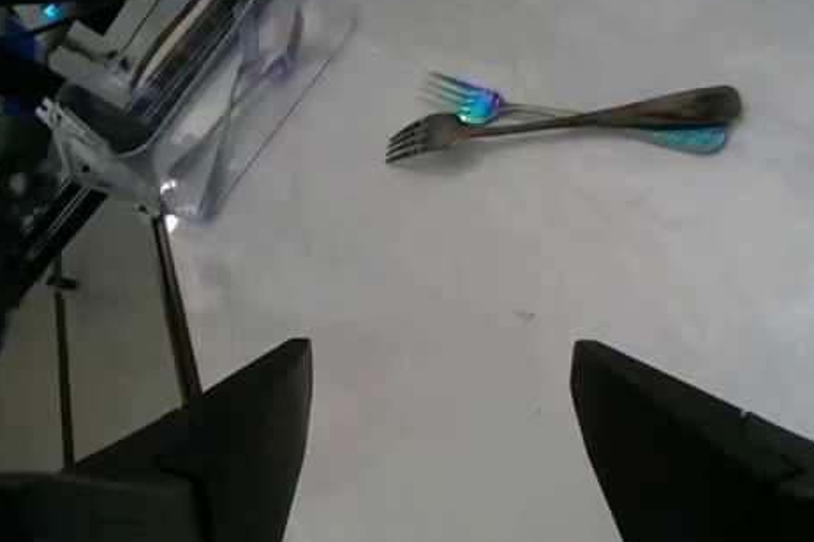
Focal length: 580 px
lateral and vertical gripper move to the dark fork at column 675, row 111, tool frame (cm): right by 12.3, up by 3.1
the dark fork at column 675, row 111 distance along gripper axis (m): 0.184
